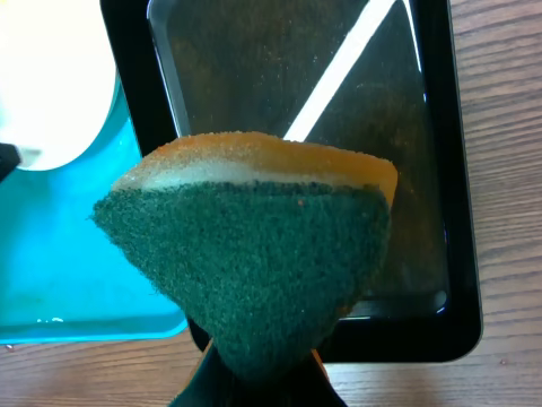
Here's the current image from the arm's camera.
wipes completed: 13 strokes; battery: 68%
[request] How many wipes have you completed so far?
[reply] 13 strokes
[request] How far apart are the point at (200, 20) and the black tray at (431, 170) in real space, point to point? (Unit: millimetres) A rough figure will do.
[reply] 180
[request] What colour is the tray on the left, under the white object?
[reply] Bright blue
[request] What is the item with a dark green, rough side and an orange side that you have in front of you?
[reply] It is a scrubbing sponge.
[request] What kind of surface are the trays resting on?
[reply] A wood-grain tabletop
